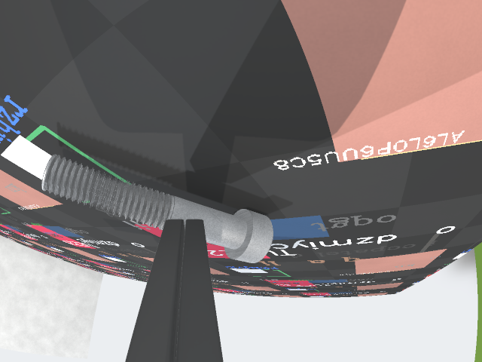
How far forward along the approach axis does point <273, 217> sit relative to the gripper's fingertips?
2.0 centimetres forward.
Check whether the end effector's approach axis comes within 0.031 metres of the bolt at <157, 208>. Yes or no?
Yes.
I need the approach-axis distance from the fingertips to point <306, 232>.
About 2.2 centimetres along the axis.
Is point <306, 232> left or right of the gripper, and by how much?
About 6.8 centimetres right, I think.
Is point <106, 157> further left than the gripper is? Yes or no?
Yes.
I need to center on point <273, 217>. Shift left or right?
From what I can see, right.
